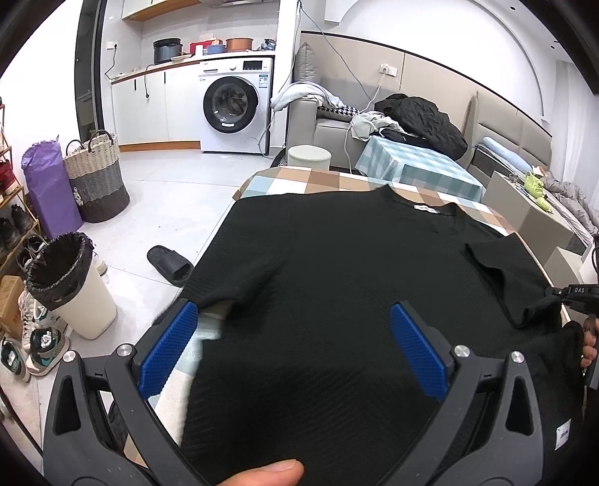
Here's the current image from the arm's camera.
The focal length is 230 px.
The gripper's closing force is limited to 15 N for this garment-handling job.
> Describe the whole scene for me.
A black long-sleeved top is spread out on a checked cloth in the foreground, with gripper jaws with blue pads reaching in from the bottom. Behind it is a home interior with a sofa, a small cloth-covered table with clothes on it, and a kitchen area with a white front-loading machine. Shoes, a bin, a purple bag and a woven basket stand on the light tiled floor to the left.
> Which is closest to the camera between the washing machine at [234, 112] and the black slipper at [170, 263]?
The black slipper
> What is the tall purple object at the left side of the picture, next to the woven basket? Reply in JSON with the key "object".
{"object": "purple bag"}
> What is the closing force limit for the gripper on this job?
15 N
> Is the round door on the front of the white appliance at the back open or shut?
Shut
